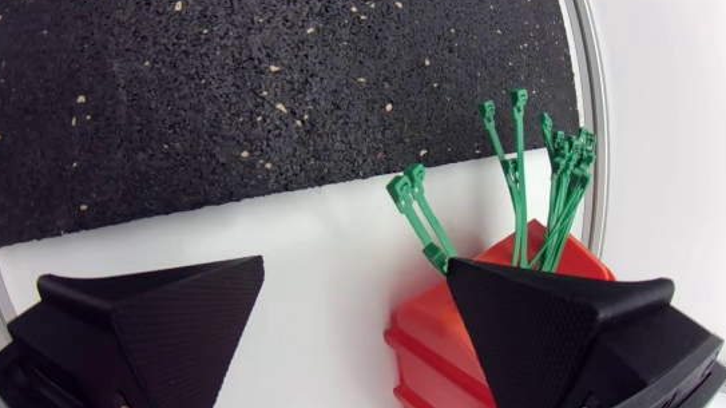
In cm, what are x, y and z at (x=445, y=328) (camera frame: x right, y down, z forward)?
(4.4, 6.7, 14.8)

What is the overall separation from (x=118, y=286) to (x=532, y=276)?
9.0cm

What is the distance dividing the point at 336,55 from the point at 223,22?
6.3 centimetres

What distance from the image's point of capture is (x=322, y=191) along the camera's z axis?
169 mm

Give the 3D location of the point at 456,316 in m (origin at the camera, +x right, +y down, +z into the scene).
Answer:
(0.050, 0.060, 0.149)

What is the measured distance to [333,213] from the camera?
0.18m

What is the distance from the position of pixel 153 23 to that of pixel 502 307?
0.579 ft

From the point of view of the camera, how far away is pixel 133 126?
0.10 m

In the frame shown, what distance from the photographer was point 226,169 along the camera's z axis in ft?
0.43

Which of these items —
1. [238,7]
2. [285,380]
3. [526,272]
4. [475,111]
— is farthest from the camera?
[475,111]

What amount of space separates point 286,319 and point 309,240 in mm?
51

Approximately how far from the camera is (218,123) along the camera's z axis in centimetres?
12.6

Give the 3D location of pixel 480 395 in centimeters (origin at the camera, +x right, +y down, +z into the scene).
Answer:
(6.4, 10.6, 13.4)

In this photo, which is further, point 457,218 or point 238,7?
point 457,218

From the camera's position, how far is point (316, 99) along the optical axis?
0.15 meters

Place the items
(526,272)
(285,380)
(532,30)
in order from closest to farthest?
1. (526,272)
2. (285,380)
3. (532,30)

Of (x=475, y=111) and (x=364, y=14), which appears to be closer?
(x=364, y=14)

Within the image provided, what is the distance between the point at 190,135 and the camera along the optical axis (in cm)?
12.0

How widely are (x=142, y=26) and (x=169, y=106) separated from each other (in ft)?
0.15

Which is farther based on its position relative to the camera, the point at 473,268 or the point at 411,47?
the point at 411,47

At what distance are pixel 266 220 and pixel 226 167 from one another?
37 millimetres

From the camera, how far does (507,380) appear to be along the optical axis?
64 mm

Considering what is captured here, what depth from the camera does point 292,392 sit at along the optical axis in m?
0.18
